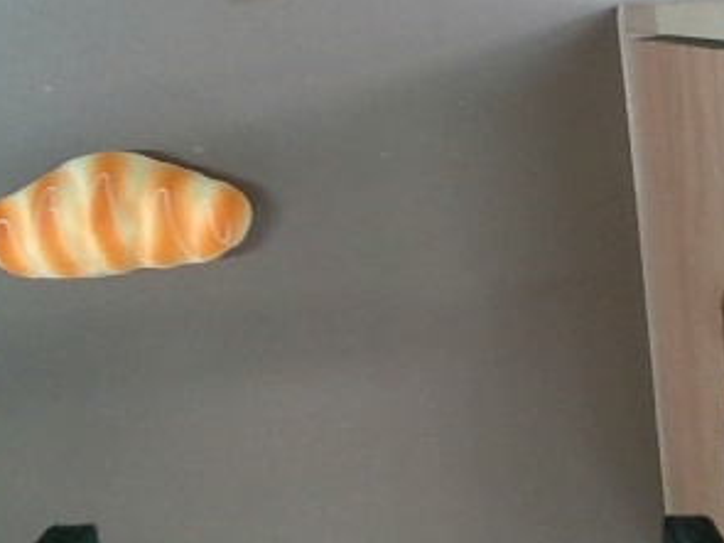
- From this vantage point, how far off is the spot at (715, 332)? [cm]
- The spot at (715, 332) is at a depth of 37.8 centimeters.
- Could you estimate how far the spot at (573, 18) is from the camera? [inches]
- The spot at (573, 18) sits 18.5 inches from the camera.
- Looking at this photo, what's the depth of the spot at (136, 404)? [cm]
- Relative to the camera, the spot at (136, 404) sits at a depth of 53.8 centimeters.
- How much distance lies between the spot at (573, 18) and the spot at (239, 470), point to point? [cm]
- The distance from the spot at (573, 18) to the spot at (239, 470) is 30.4 centimeters.
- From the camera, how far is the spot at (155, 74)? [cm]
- From where the picture was taken, the spot at (155, 74) is about 49.0 centimeters away.
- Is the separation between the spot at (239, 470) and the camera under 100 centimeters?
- Yes.
